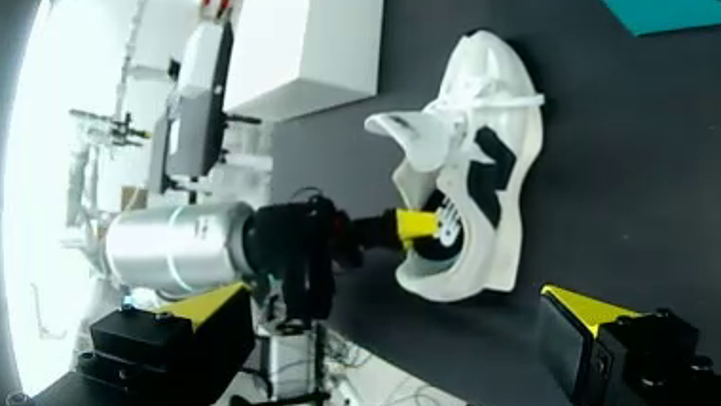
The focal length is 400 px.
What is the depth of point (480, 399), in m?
0.400
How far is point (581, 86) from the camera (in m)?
0.370
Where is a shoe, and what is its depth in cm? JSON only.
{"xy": [473, 145], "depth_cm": 37.4}
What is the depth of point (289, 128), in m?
0.875
